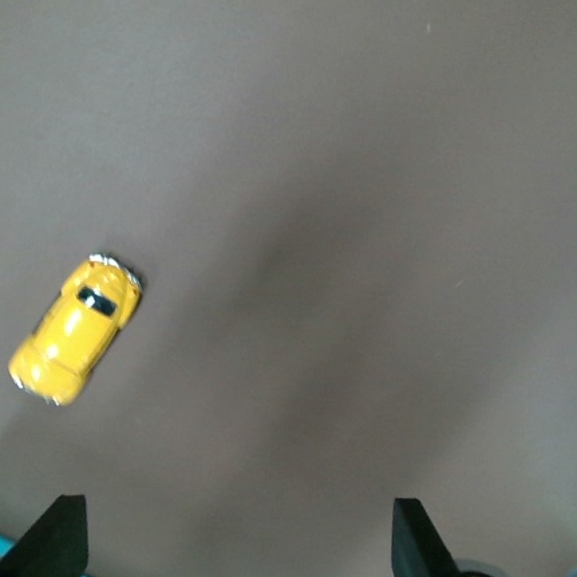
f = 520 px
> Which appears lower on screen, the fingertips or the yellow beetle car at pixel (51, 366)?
the fingertips
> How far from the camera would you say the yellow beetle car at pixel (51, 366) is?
34.2 centimetres
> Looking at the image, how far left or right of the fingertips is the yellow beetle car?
13.8 centimetres left
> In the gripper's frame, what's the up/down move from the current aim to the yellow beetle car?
1.0 centimetres up
